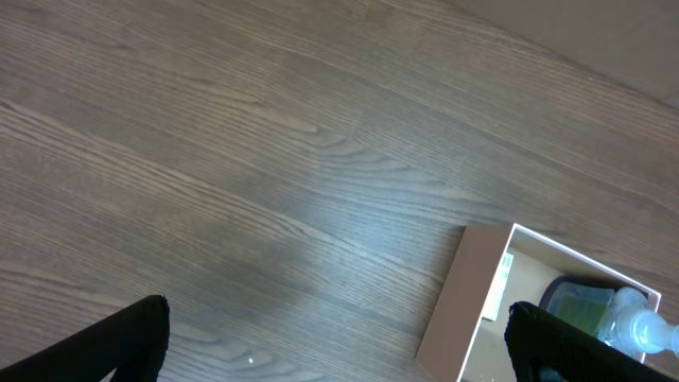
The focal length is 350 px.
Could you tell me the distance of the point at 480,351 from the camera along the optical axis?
44.1cm

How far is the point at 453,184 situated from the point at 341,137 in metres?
0.164

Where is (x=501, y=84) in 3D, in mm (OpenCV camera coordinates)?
(233, -156, 496)

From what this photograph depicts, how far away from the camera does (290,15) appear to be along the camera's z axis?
0.467 meters

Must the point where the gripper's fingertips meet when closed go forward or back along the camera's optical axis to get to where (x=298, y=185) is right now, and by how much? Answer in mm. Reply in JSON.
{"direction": "forward", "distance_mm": 342}

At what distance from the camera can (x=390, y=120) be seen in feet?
1.528

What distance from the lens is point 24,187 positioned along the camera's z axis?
1.295 feet

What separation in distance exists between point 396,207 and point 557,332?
0.377m

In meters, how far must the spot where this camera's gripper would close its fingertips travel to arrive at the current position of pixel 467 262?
0.353

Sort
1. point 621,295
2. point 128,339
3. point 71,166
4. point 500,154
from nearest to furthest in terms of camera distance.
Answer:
point 128,339
point 621,295
point 71,166
point 500,154

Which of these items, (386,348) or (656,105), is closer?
(386,348)

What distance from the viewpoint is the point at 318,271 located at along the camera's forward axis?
1.399 feet

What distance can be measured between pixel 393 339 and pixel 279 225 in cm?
20.0

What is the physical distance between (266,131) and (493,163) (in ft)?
1.024

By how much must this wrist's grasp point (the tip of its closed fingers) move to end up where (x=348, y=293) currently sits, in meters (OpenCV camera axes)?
(0.011, 0.092, 0.333)

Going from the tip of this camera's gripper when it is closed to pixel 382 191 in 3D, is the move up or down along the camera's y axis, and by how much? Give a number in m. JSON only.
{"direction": "up", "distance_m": 0.034}

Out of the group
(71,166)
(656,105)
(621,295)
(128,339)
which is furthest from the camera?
(656,105)

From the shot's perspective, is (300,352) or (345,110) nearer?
(300,352)

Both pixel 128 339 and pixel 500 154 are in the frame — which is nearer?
pixel 128 339

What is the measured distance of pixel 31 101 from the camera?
1.338ft

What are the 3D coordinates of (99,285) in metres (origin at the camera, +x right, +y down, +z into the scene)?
(-0.277, 0.108, 0.391)

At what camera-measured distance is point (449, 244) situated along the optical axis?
1.489 feet

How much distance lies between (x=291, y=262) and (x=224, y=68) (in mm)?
264

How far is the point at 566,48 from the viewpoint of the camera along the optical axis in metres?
0.497

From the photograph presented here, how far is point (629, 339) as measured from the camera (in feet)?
1.119

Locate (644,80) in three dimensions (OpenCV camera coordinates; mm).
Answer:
(443, -163, 497)

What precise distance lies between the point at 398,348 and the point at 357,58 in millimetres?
383
